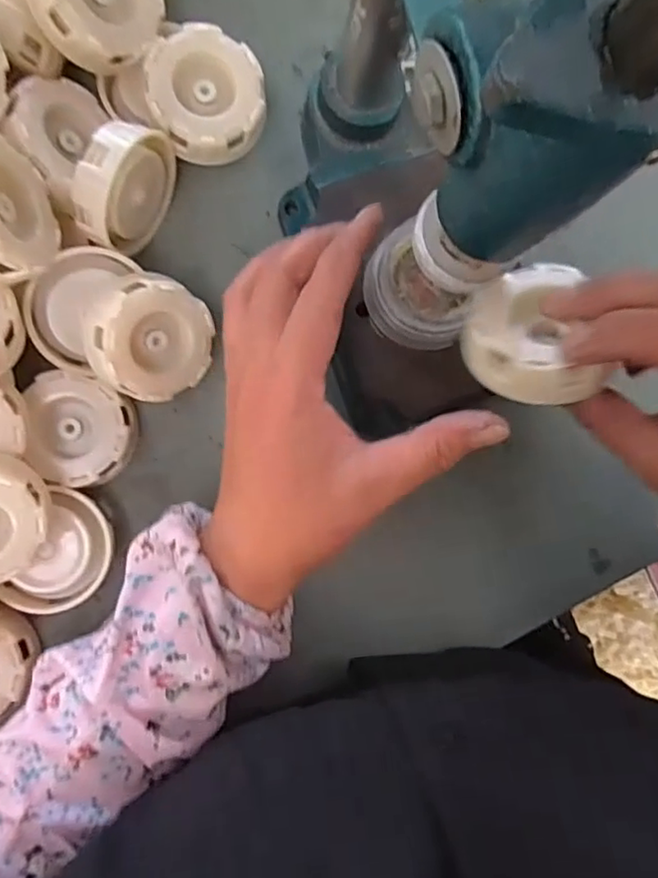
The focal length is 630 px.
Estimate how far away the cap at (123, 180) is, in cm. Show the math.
Opposite edges: (123, 121), (123, 254)
Physical size ≈ 6.7 cm
Apparent size = 254 - 121 = 133 px
Distance = focal length * physical size / apparent size = 630 * 6.7 / 133 = 31.7 cm
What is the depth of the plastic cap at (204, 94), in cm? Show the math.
Opposite edges: (204, 22), (204, 166)
Physical size ≈ 7.5 cm
Apparent size = 166 - 22 = 144 px
Distance = focal length * physical size / apparent size = 630 * 7.5 / 144 = 32.8 cm
